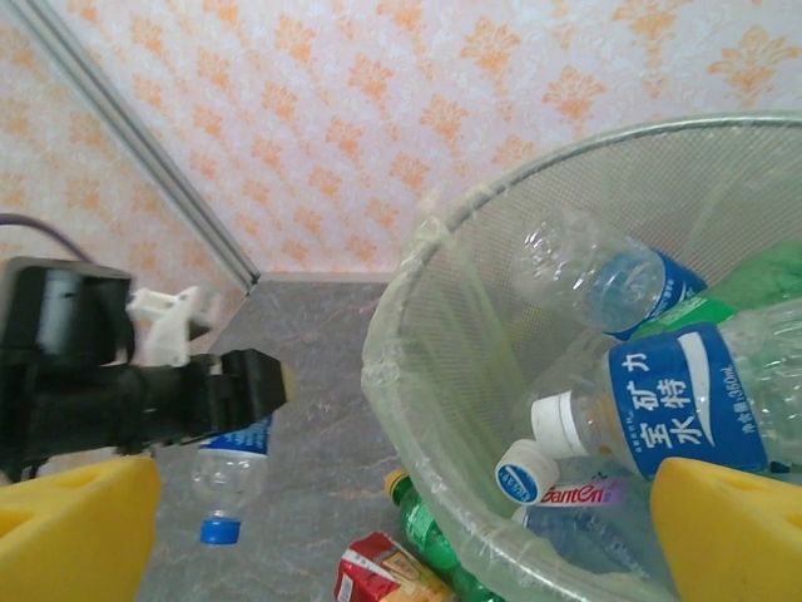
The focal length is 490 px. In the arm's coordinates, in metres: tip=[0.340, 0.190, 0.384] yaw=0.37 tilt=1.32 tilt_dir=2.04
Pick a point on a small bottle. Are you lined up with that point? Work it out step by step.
Small bottle: at (580, 269)
Spot straight below the gripper: below the picture
Error right in the picture ≈ 0.060 m
Error up in the picture ≈ 0.180 m
Picture right, in the arm's axes = (cos(yaw), sin(yaw)) = (cos(0.37), sin(0.37)) = (0.932, 0.362)
Picture up, in the arm's axes = (-sin(yaw), cos(yaw)) = (-0.362, 0.932)
Move = error right · picture right + error up · picture up = 0.060 · (0.932, 0.362) + 0.180 · (-0.362, 0.932) = (-0.009, 0.189) m
Goal = tip + move = (0.340, 0.190) + (-0.009, 0.189) = (0.331, 0.379) m
Distance to move = √((-0.009)² + 0.189²) = 0.189 m
Lined up (within 0.02 m)? 0.189 ≥ 0.02, so no
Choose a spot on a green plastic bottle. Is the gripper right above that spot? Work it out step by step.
Green plastic bottle: at (421, 529)
Spot straight below the gripper: below the picture
Error right in the picture ≈ -0.114 m
Error up in the picture ≈ 0.132 m
Picture right, in the arm's axes = (cos(yaw), sin(yaw)) = (cos(0.37), sin(0.37)) = (0.932, 0.362)
Picture up, in the arm's axes = (-sin(yaw), cos(yaw)) = (-0.362, 0.932)
Move = error right · picture right + error up · picture up = -0.114 · (0.932, 0.362) + 0.132 · (-0.362, 0.932) = (-0.154, 0.082) m
Goal = tip + move = (0.340, 0.190) + (-0.154, 0.082) = (0.186, 0.272) m
Distance to move = √((-0.154)² + 0.082²) = 0.174 m
Lined up (within 0.02 m)? 0.174 ≥ 0.02, so no
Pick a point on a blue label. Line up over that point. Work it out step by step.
Blue label: at (678, 388)
Spot straight below the gripper: below the picture
Error right in the picture ≈ 0.074 m
Error up in the picture ≈ 0.074 m
Picture right, in the arm's axes = (cos(yaw), sin(yaw)) = (cos(0.37), sin(0.37)) = (0.932, 0.362)
Picture up, in the arm's axes = (-sin(yaw), cos(yaw)) = (-0.362, 0.932)
Move = error right · picture right + error up · picture up = 0.074 · (0.932, 0.362) + 0.074 · (-0.362, 0.932) = (0.042, 0.096) m
Goal = tip + move = (0.340, 0.190) + (0.042, 0.096) = (0.382, 0.286) m
Distance to move = √(0.042² + 0.096²) = 0.105 m
Already lined up (within 0.02 m)? 0.105 ≥ 0.02, so no
